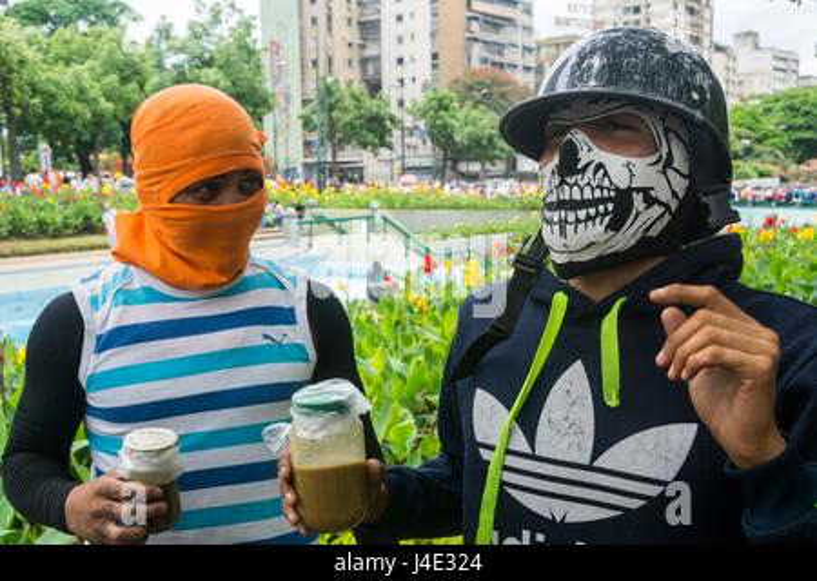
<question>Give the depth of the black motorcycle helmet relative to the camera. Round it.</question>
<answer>The estimated depth of the black motorcycle helmet from the camera is 1.5 m.</answer>
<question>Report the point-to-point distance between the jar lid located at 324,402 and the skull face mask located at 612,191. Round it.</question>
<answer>As the crow flies, the jar lid located at 324,402 to the skull face mask located at 612,191 is 0.4 m.</answer>
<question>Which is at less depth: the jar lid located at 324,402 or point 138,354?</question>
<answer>Of point 138,354 and the jar lid located at 324,402, the one nearer the lens is the jar lid located at 324,402.</answer>
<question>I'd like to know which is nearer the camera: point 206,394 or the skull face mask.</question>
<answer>Comparing point 206,394 and the skull face mask, the smaller distance from the camera belongs to the skull face mask.</answer>
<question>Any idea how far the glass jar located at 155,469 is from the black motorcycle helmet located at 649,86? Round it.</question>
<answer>The vector from the glass jar located at 155,469 to the black motorcycle helmet located at 649,86 has a length of 0.8 m.</answer>
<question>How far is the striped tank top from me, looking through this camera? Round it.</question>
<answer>The estimated depth of the striped tank top from the camera is 1.8 m.</answer>
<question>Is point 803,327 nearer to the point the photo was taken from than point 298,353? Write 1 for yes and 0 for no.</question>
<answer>1</answer>
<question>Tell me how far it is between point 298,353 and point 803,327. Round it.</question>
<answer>The distance from point 298,353 to point 803,327 is 0.7 m.</answer>
